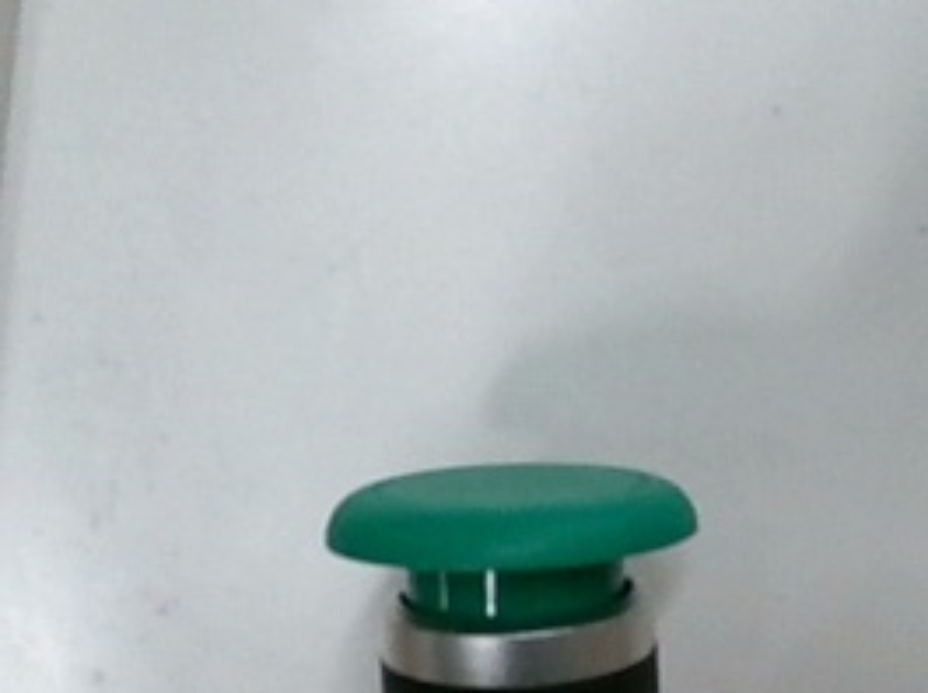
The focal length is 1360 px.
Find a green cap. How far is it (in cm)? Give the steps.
Position in the image: (516, 547)
Edge pixels: (327, 546), (670, 546)
Apparent size = 670 - 327 = 343 px
True size: about 3.6 cm
Depth = focal length * true size / apparent size = 1360 * 3.6 / 343 = 14.3 cm
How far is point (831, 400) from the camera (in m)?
0.18
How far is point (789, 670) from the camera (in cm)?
18.4
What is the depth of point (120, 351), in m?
0.18
